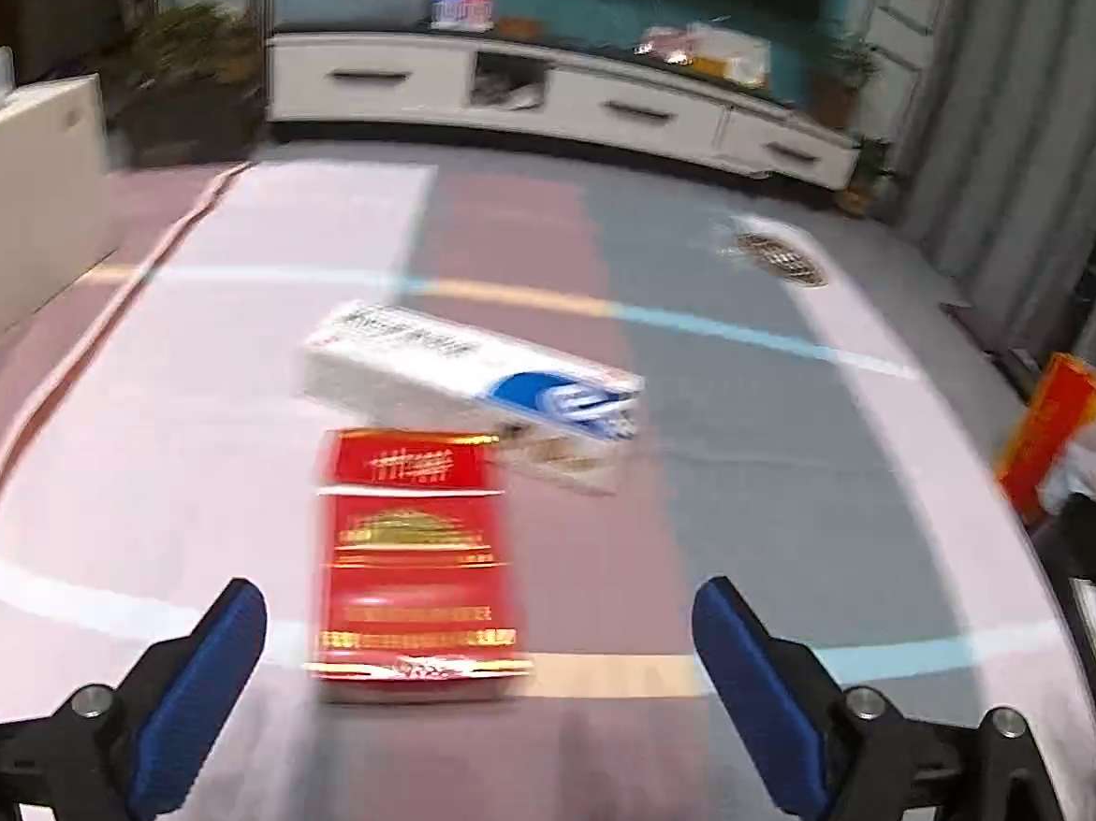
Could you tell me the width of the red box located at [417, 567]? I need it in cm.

Approximately 5.5 cm.

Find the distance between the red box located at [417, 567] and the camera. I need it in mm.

Approximately 161 mm.

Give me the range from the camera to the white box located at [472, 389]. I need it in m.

Approximately 0.217 m.

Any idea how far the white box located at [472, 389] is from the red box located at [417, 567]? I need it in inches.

Approximately 3.1 in.

